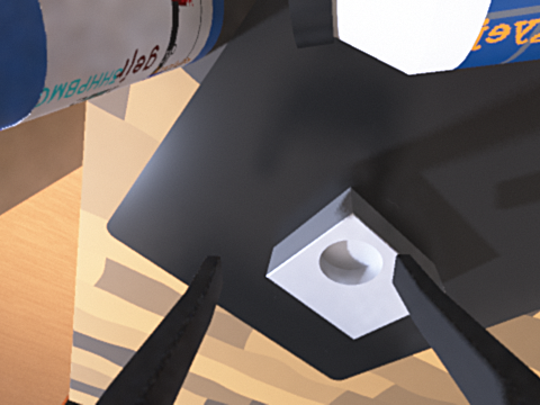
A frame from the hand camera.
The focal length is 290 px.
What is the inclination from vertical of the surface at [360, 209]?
0°.

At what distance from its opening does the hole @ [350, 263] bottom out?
13 mm.

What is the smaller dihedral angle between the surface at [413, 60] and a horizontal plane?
60°.

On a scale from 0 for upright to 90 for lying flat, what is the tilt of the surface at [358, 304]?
90°.

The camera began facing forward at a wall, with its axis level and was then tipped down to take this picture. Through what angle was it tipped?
55°.

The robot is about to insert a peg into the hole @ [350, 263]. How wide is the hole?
35 mm.

